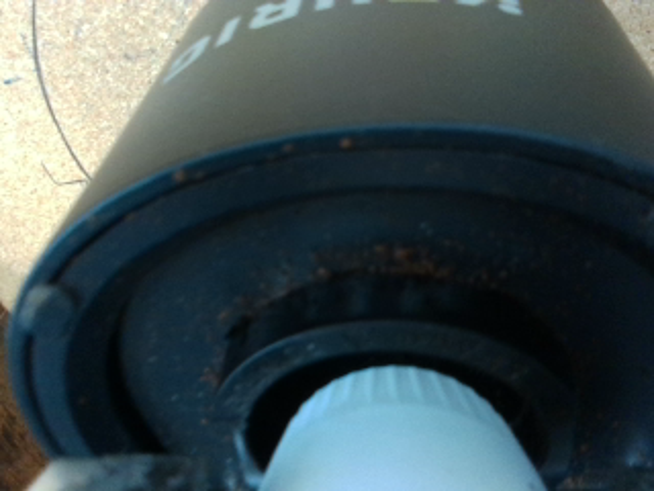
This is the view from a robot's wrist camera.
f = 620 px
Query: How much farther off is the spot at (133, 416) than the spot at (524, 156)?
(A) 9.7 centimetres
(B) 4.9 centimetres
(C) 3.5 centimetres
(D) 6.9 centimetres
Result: (B) 4.9 centimetres
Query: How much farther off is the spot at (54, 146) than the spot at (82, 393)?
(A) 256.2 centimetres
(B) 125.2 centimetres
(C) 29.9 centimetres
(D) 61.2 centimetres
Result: (C) 29.9 centimetres
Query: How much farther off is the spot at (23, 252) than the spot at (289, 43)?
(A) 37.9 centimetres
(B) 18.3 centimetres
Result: (A) 37.9 centimetres
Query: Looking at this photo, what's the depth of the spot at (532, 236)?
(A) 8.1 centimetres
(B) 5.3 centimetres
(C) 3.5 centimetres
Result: (A) 8.1 centimetres
